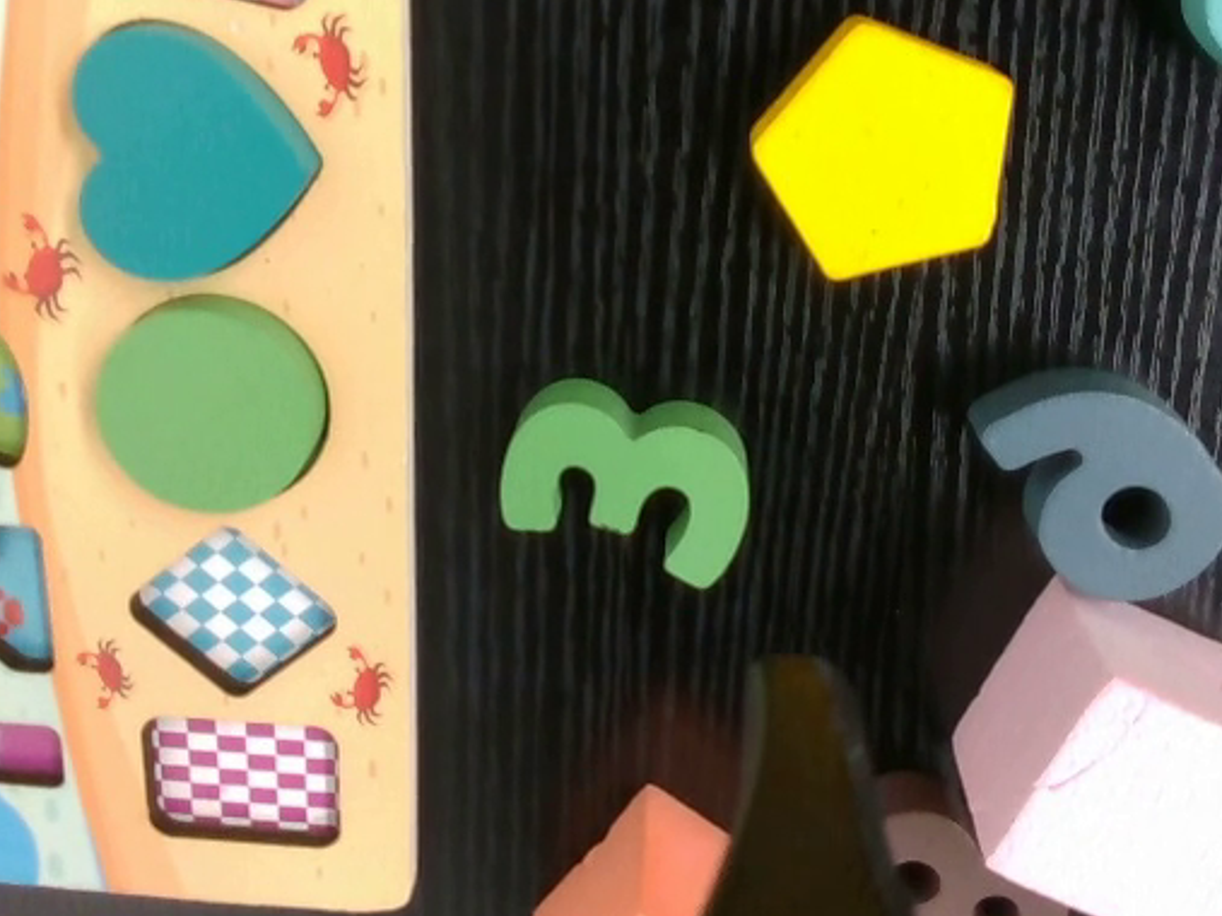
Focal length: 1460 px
[request] Which side of the frame, right or left, holds the flat yellow pentagon at pixel (885, 143)? Return JSON.
[reply] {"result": "right"}
[request] Suppose the robot wants the grey-blue number at pixel (1109, 492) dead centre in its view. Should it rotate the camera right or left? Return JSON.
[reply] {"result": "right"}
[request] Would a coin placed midway between the pink cube at pixel (1134, 758) and the flat yellow pentagon at pixel (885, 143) be on the right of the flat yellow pentagon at pixel (885, 143) in the photo? Return JSON.
[reply] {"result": "yes"}
